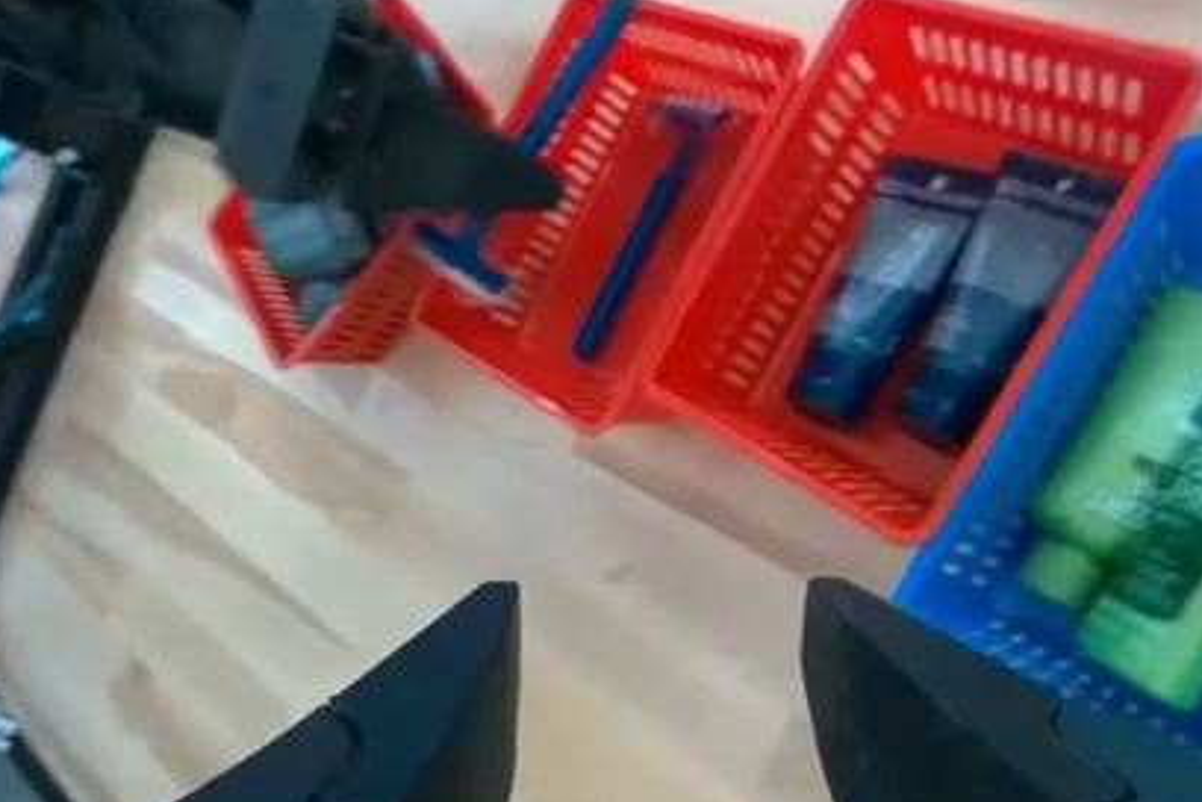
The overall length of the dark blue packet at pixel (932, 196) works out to 10 centimetres.
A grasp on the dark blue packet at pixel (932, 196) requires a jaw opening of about 3 centimetres.
